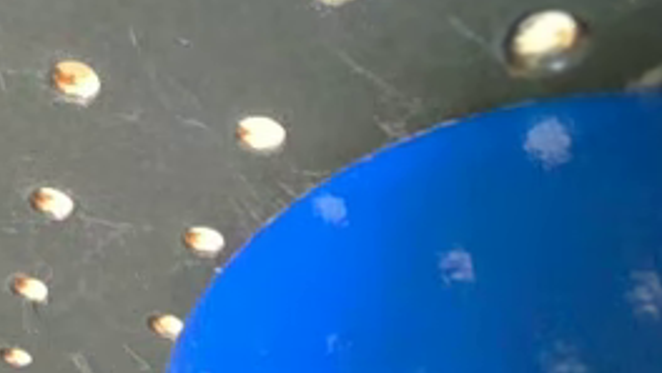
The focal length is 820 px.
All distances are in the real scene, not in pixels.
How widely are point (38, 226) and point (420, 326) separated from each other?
2.01 inches

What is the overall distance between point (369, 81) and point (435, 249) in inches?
0.71

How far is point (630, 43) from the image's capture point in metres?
0.07

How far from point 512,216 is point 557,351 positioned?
12 millimetres

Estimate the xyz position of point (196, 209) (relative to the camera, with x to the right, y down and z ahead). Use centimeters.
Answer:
(-1.5, 0.3, 9.1)

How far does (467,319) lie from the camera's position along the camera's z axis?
0.06 meters

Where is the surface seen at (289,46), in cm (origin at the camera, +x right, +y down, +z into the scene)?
(-0.4, -1.2, 7.5)

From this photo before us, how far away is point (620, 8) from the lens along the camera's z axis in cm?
7.3

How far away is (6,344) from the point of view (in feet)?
0.37

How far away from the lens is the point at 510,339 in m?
0.06

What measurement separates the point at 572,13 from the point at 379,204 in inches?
0.86

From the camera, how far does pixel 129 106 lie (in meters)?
0.08

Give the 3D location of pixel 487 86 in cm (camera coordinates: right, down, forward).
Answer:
(1.3, -0.9, 7.8)

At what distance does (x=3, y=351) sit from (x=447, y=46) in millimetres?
80

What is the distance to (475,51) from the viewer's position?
0.08m

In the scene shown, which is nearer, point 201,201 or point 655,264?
point 655,264

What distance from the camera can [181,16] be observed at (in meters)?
0.07

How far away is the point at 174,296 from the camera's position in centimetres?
10.3
